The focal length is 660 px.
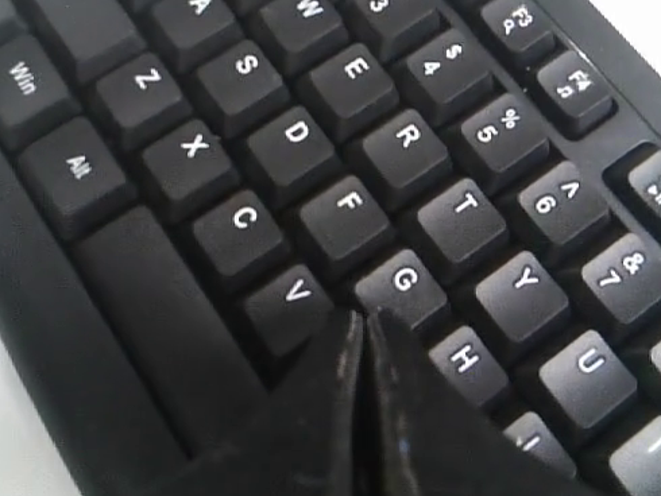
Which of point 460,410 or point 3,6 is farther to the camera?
point 3,6

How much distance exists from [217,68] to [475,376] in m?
0.082

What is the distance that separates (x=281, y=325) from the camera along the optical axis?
12.8 cm

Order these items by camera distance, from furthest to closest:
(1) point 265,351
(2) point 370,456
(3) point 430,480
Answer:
(1) point 265,351, (2) point 370,456, (3) point 430,480

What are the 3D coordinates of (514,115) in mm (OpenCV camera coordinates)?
(39, -28, 137)

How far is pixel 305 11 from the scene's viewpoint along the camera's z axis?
144 millimetres

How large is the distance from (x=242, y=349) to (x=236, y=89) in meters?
0.054

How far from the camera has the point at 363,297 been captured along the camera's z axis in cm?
12.8

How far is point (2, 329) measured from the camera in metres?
0.138

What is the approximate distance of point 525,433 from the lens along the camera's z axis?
0.400ft

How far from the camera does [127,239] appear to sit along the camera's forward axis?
5.28 inches

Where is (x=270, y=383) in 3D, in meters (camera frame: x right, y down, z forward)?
(-0.011, 0.025, 0.128)

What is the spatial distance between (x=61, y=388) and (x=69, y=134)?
5.1 centimetres

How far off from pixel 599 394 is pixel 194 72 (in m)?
0.103

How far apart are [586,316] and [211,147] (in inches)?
3.22

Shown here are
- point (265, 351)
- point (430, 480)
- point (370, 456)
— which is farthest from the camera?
point (265, 351)

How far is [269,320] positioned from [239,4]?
0.070 m

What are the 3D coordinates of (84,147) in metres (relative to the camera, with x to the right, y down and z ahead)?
(-0.051, -0.021, 0.138)

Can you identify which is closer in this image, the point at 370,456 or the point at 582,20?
the point at 370,456

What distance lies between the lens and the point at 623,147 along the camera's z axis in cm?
13.7

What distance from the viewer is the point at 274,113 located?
14.0 centimetres

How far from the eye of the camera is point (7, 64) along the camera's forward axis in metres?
0.144

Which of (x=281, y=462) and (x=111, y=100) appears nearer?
(x=281, y=462)
